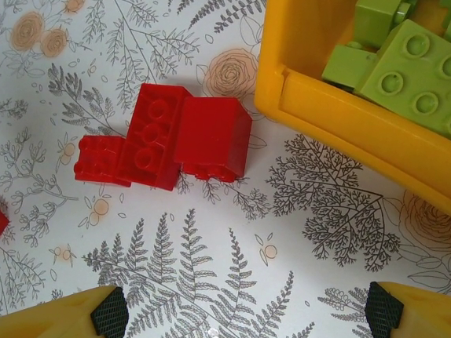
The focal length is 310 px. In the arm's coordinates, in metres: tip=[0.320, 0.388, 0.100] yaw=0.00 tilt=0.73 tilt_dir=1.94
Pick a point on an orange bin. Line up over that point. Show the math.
Orange bin: pixel (447, 174)
Going straight down, the gripper lands at: (290, 278)
Error right in the image ≈ 0.071 m
Error up in the image ≈ 0.043 m
Image right, in the arm's axes = (cos(yaw), sin(yaw)) = (cos(0.00), sin(0.00)) = (1.000, 0.000)
Image up, in the arm's axes = (-sin(yaw), cos(yaw)) = (0.000, 1.000)
Move = error right × image right + error up × image up = 0.071 × (1.000, 0.000) + 0.043 × (0.000, 1.000) = (0.071, 0.043) m
New position = tip + move = (0.320, 0.388) + (0.071, 0.043) = (0.391, 0.431) m
Length of the move = √(0.071² + 0.043²) = 0.083 m
Lined up to begin with (within 0.02 m)? 0.083 ≥ 0.02, so no
